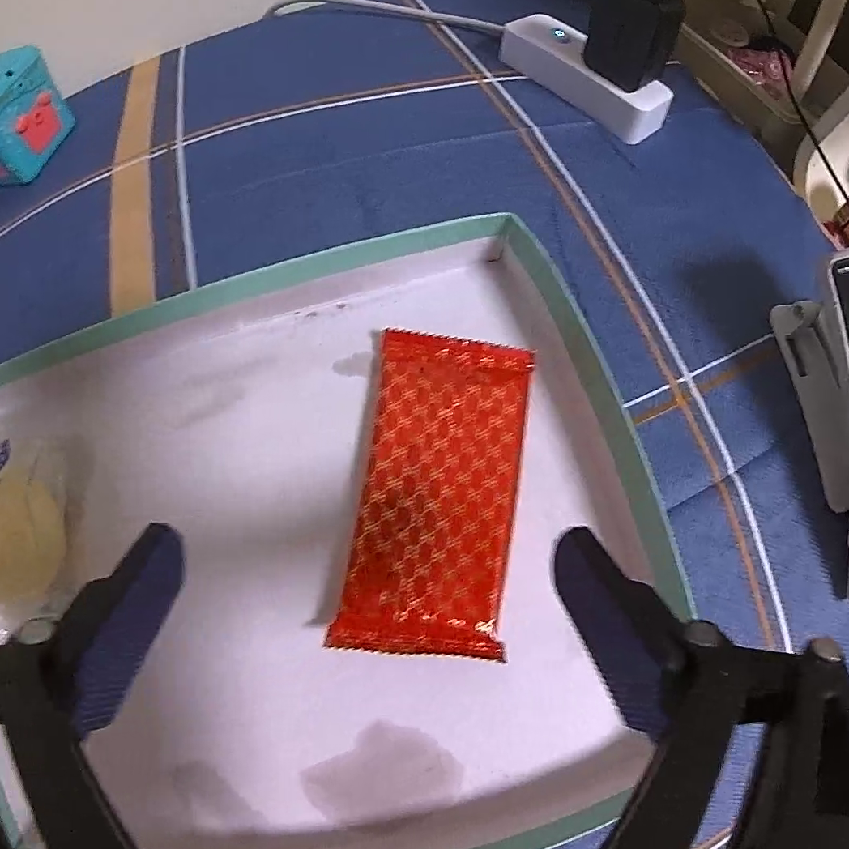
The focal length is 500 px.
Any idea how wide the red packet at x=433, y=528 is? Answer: 0.054 m or so.
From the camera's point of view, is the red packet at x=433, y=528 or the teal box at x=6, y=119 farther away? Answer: The teal box is further.
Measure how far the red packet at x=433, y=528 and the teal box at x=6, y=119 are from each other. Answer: Estimated: 0.353 m.
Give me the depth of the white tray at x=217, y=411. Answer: 0.198 m.
